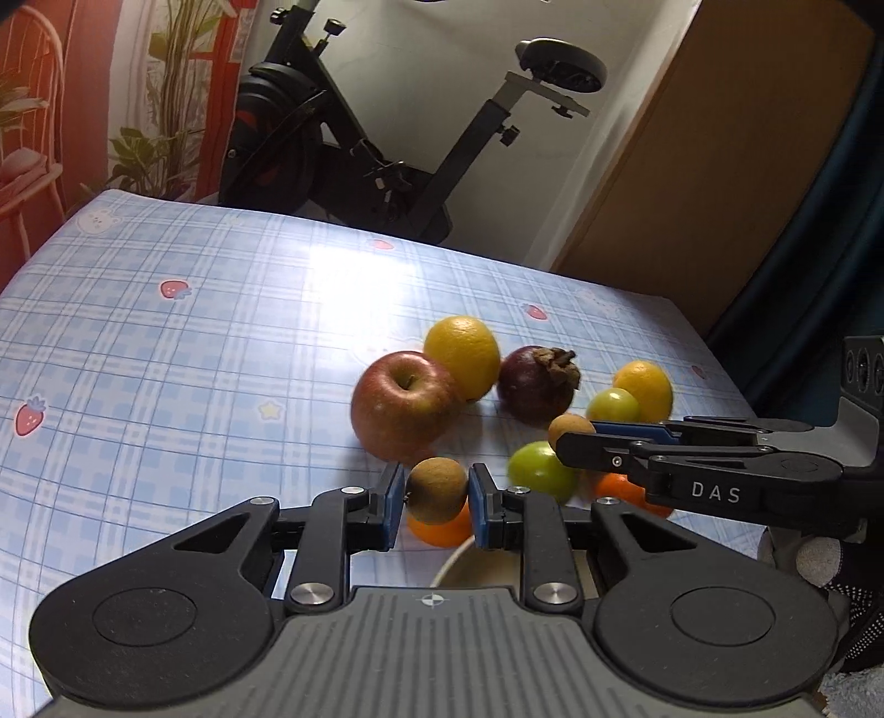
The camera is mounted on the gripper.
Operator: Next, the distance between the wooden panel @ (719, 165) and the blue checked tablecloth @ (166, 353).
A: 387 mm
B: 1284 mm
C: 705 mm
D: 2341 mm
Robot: C
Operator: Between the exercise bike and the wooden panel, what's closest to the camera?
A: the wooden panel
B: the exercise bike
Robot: A
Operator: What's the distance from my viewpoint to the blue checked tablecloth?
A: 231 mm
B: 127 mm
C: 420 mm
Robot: A
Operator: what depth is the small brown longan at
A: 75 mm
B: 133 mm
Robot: B
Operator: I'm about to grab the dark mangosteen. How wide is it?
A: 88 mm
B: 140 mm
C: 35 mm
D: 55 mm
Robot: D
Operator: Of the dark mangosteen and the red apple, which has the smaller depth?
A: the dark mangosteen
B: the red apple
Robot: B
